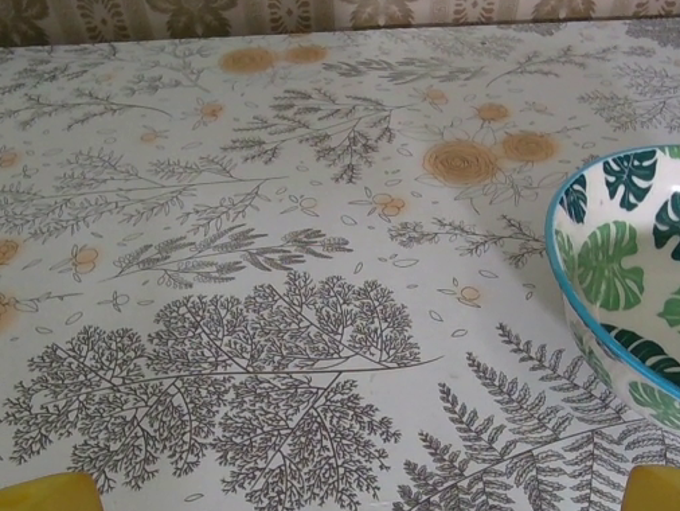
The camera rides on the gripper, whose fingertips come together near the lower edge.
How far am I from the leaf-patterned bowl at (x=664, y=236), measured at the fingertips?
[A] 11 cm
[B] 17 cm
B
